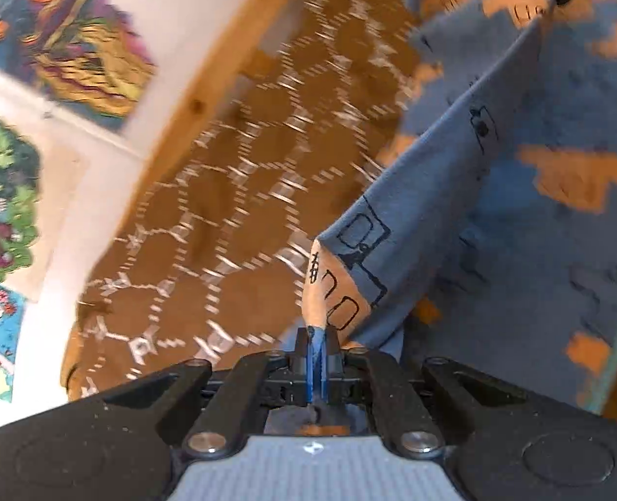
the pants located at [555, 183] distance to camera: 7.1 in
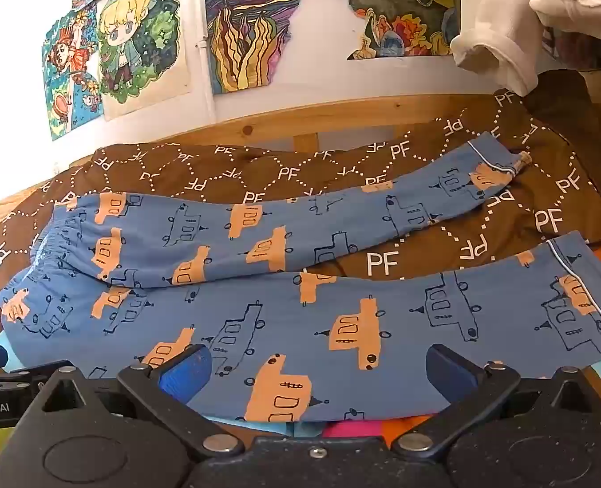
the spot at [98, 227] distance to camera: 15.6 in
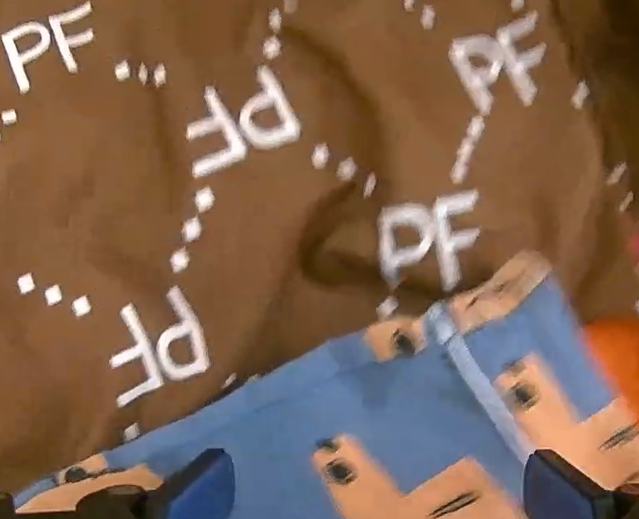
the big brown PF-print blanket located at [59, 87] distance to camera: 6.8 in
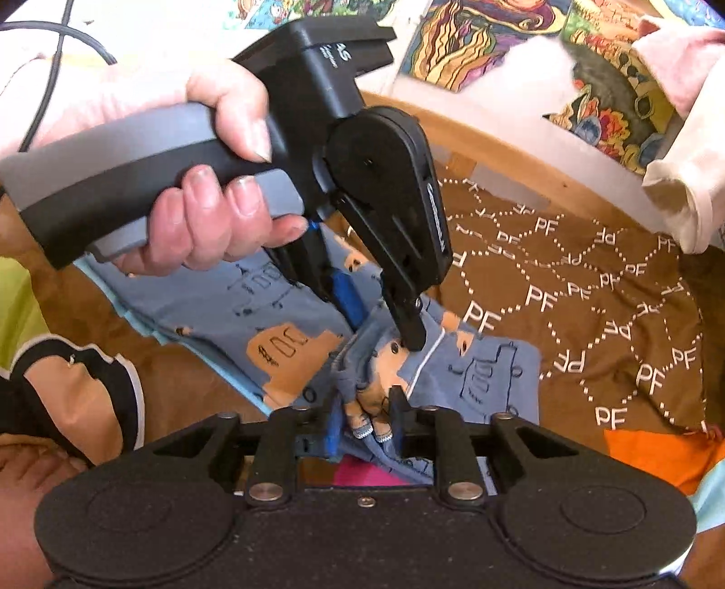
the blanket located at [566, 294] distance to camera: 12.6 in
